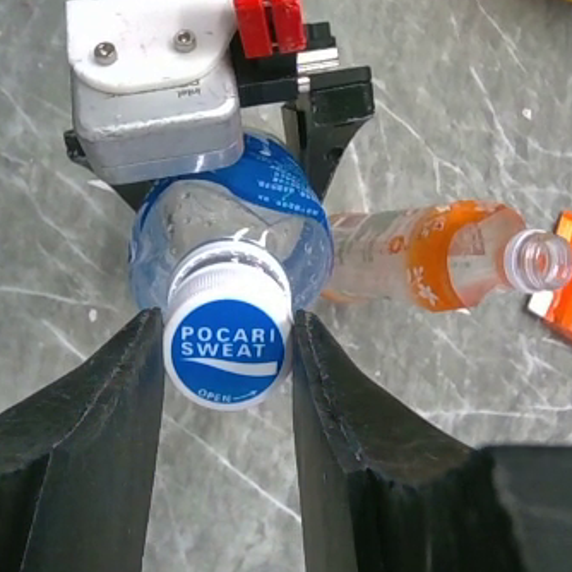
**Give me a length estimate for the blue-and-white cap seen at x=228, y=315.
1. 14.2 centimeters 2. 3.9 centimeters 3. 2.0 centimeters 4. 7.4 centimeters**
2.

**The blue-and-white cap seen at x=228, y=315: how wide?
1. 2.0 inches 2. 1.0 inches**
2.

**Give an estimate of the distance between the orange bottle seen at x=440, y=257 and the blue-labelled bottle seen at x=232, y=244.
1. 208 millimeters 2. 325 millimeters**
1.

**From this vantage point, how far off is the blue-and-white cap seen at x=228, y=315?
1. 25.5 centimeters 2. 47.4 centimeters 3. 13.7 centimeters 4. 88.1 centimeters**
3.

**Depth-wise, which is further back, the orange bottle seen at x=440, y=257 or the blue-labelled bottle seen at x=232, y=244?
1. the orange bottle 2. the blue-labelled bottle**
1.

